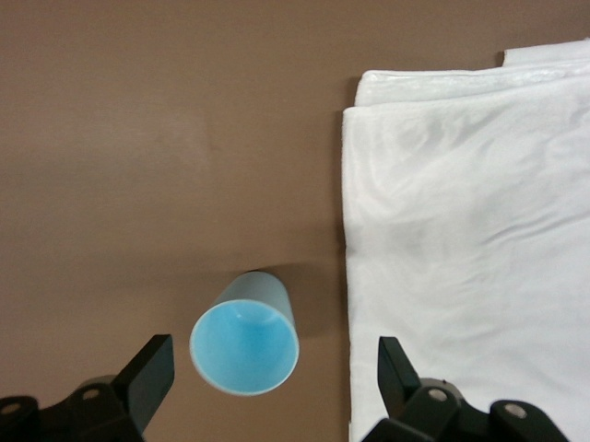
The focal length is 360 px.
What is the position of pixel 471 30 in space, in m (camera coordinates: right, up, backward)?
(0.136, 0.152, -0.276)

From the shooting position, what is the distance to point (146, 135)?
299 millimetres

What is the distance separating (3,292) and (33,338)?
52mm

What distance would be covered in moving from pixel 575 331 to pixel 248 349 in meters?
0.300

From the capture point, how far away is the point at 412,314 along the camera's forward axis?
32.7cm

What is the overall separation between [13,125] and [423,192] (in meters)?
0.349

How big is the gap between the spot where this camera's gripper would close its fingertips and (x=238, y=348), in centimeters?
15.2

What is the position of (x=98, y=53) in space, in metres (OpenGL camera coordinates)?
(-0.160, 0.137, -0.284)

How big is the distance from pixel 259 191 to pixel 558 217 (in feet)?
0.845

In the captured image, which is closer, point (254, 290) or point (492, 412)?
point (492, 412)

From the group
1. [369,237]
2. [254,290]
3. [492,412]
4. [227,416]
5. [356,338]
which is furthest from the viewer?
[227,416]

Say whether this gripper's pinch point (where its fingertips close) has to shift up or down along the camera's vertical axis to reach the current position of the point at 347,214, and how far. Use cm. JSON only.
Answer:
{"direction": "up", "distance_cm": 7.1}

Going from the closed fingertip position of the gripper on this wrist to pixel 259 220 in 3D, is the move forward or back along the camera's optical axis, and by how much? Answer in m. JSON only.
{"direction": "forward", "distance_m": 0.151}

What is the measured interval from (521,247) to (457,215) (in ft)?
0.213

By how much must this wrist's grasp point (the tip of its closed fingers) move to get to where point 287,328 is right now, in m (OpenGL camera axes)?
(0.001, -0.025, -0.136)

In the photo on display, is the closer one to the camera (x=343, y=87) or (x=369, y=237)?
(x=343, y=87)

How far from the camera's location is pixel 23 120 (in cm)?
29.6

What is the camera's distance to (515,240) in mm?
310

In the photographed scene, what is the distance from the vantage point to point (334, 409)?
1.180 ft

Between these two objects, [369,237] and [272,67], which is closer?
[272,67]

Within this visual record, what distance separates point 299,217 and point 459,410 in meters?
0.226

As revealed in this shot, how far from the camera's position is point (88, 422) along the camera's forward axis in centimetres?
9.0

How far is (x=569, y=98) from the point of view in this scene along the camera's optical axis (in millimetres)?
281

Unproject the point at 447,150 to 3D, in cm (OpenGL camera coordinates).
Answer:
(12.3, 6.1, -29.3)

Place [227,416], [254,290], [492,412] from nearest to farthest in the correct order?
[492,412] → [254,290] → [227,416]

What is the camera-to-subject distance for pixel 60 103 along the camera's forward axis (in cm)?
29.3

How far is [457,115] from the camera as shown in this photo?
286mm
